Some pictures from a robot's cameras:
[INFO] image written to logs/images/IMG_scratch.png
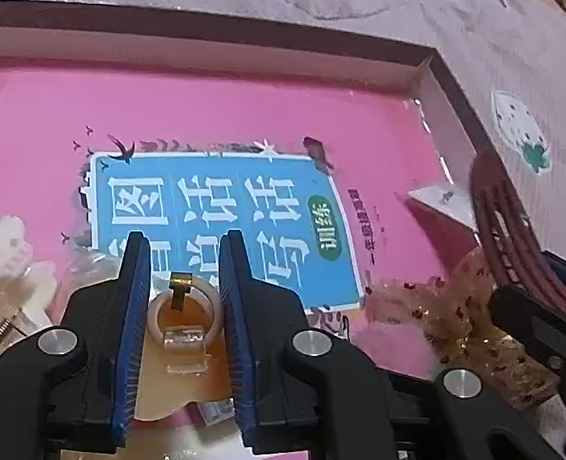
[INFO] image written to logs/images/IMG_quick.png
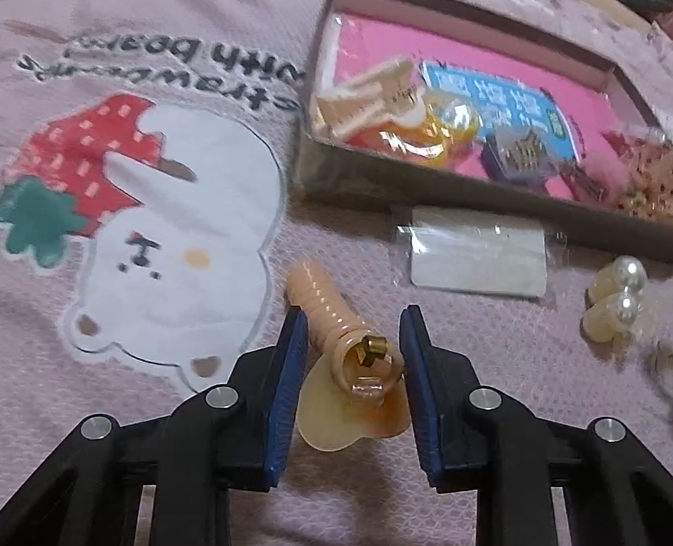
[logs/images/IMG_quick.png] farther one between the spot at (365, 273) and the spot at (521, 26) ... The spot at (521, 26).
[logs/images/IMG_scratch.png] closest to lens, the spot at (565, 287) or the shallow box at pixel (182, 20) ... The spot at (565, 287).
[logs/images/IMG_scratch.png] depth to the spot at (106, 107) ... 9.1 inches.
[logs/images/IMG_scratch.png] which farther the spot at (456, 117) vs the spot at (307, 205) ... The spot at (456, 117).
